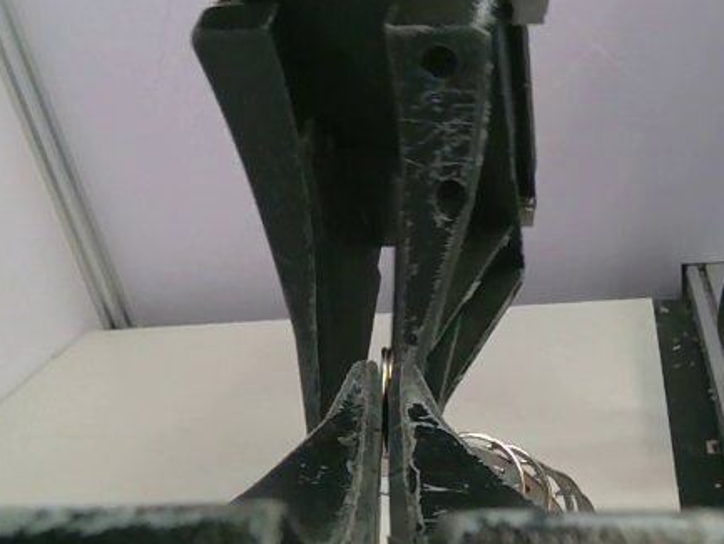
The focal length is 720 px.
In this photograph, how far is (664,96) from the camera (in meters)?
0.698

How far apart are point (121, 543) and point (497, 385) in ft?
2.051

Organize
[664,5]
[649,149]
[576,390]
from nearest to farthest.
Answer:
[576,390]
[664,5]
[649,149]

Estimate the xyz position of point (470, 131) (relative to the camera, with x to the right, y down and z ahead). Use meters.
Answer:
(0.024, -0.031, 0.159)

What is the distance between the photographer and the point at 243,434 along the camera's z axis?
0.654 metres

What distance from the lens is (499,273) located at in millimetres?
220

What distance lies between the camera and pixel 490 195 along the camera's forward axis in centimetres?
19.6

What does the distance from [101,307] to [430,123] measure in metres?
0.895

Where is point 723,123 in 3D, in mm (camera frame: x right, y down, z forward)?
(355, -146, 694)

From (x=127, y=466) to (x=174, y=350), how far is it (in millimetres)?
218

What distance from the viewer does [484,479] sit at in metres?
0.086

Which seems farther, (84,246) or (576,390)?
(84,246)

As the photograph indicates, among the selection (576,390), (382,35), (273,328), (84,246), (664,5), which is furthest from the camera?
(84,246)

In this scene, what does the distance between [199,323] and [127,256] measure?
4.98 inches

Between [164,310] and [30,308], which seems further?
[164,310]

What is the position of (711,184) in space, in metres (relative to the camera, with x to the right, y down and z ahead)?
(0.357, -0.089, 0.720)

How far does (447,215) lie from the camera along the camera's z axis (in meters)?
0.170

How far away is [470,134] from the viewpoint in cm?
16.0

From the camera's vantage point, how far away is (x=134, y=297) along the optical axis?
0.982 meters

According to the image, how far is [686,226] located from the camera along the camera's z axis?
743mm

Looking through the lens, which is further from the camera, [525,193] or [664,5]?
[664,5]

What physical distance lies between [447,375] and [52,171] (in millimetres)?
824

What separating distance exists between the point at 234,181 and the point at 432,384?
71.2 cm
